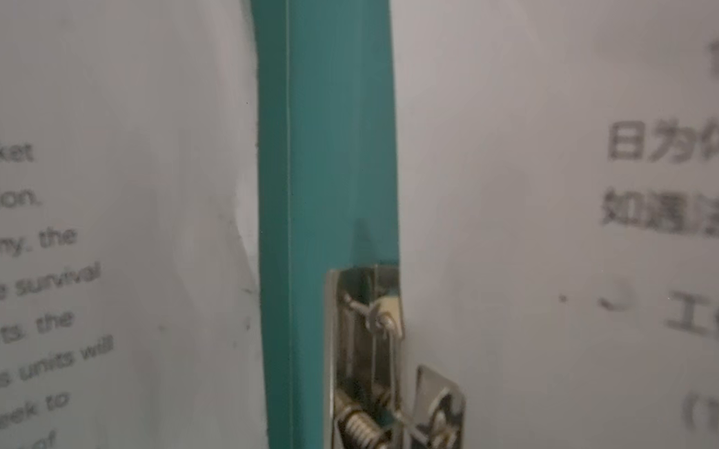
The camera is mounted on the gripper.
Of the point at x=544, y=34 and the point at x=372, y=118, which one is farther from the camera? Answer: point at x=372, y=118
Please estimate how far the point at x=432, y=13 lies from the point at x=544, y=34. In centimetres, please. Digits only. Answer: 2.0
What's the distance from my viewpoint to the point at x=432, y=13 (centimetres)? Digits only. Answer: 7.5
How far apart, point to point, are the point at x=356, y=187 and the point at x=537, y=50 (centimetres)? Digits only. Answer: 4.8
Estimate the distance between the camera and the point at x=356, y=187. In centimetres, please. Digits only. Answer: 10.1
depth from camera for the point at x=537, y=50
In centimetres, please. Digits only. Answer: 6.3
What's the z-distance of the point at x=537, y=30 from the camera (centimetres)? Digits only. Answer: 6.2
